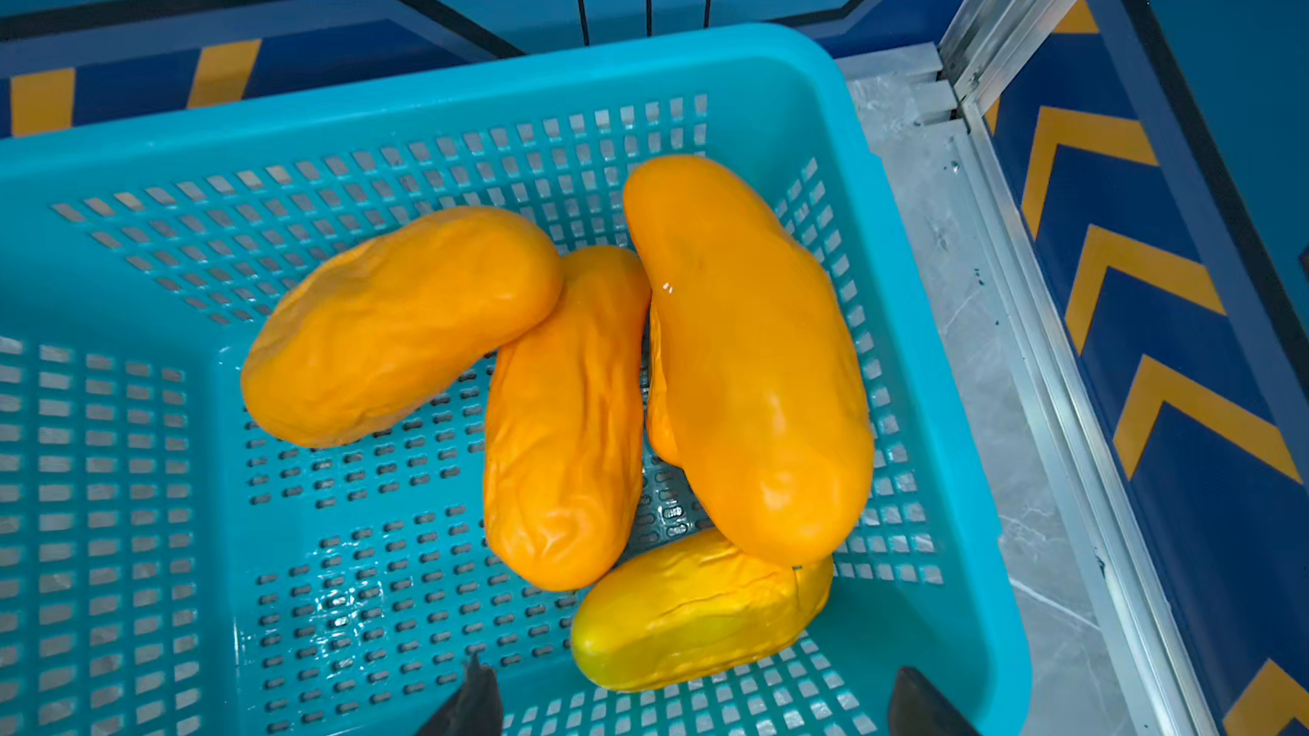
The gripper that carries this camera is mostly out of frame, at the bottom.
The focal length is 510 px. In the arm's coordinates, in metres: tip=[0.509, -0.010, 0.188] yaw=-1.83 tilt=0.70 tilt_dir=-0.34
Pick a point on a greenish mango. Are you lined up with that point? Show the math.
Greenish mango: at (700, 616)
Going straight down, the gripper lands at: (680, 611)
Error right in the image ≈ 0.009 m
Error up in the image ≈ -0.002 m
Image right, in the arm's axes = (cos(yaw), sin(yaw)) = (cos(-1.83), sin(-1.83)) = (-0.256, -0.967)
Image up, in the arm's axes = (-sin(yaw), cos(yaw)) = (0.967, -0.256)
Move = error right × image right + error up × image up = 0.009 × (-0.256, -0.967) + (-0.002) × (0.967, -0.256) = (-0.004, -0.008) m
New position = tip + move = (0.509, -0.010) + (-0.004, -0.008) = (0.505, -0.018) m
Distance to move = √((-0.004)² + (-0.008)²) = 0.009 m
Lined up (within 0.02 m)? 0.009 < 0.02, so yes
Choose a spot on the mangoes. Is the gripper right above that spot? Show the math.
Mangoes: at (566, 417)
Going straight down, the gripper lands at: (680, 611)
Error right in the image ≈ -0.047 m
Error up in the image ≈ 0.071 m
Image right, in the arm's axes = (cos(yaw), sin(yaw)) = (cos(-1.83), sin(-1.83)) = (-0.256, -0.967)
Image up, in the arm's axes = (-sin(yaw), cos(yaw)) = (0.967, -0.256)
Move = error right × image right + error up × image up = -0.047 × (-0.256, -0.967) + 0.071 × (0.967, -0.256) = (0.081, 0.027) m
New position = tip + move = (0.509, -0.010) + (0.081, 0.027) = (0.590, 0.017) m
Distance to move = √(0.081² + 0.027²) = 0.085 m
Lined up (within 0.02 m)? 0.085 ≥ 0.02, so no
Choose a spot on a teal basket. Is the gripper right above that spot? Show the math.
Teal basket: at (123, 401)
Going straight down, the gripper lands at: (680, 611)
Error right in the image ≈ -0.239 m
Error up in the image ≈ 0.078 m
Image right, in the arm's axes = (cos(yaw), sin(yaw)) = (cos(-1.83), sin(-1.83)) = (-0.256, -0.967)
Image up, in the arm's axes = (-sin(yaw), cos(yaw)) = (0.967, -0.256)
Move = error right × image right + error up × image up = -0.239 × (-0.256, -0.967) + 0.078 × (0.967, -0.256) = (0.137, 0.211) m
New position = tip + move = (0.509, -0.010) + (0.137, 0.211) = (0.646, 0.201) m
Distance to move = √(0.137² + 0.211²) = 0.252 m
Lined up (within 0.02 m)? 0.252 ≥ 0.02, so no
